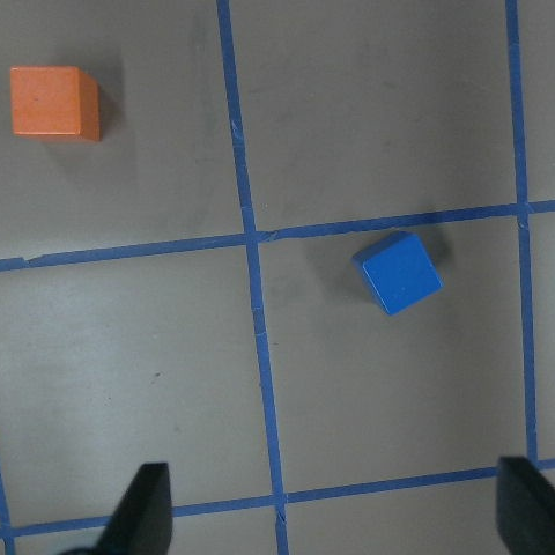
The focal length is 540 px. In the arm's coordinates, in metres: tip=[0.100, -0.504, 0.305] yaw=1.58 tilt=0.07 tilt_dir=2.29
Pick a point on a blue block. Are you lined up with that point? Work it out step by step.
Blue block: pixel (397, 271)
Going straight down, the gripper lands at: (286, 321)
Error right in the picture ≈ 0.084 m
Error up in the picture ≈ 0.043 m
Picture right, in the arm's axes = (cos(yaw), sin(yaw)) = (cos(1.58), sin(1.58)) = (-0.009, 1.000)
Picture up, in the arm's axes = (-sin(yaw), cos(yaw)) = (-1.000, -0.009)
Move = error right × picture right + error up × picture up = 0.084 × (-0.009, 1.000) + 0.043 × (-1.000, -0.009) = (-0.044, 0.084) m
Goal = tip + move = (0.100, -0.504) + (-0.044, 0.084) = (0.056, -0.420) m
Length of the move = √((-0.044)² + 0.084²) = 0.095 m
Lined up (within 0.02 m)? 0.095 ≥ 0.02, so no
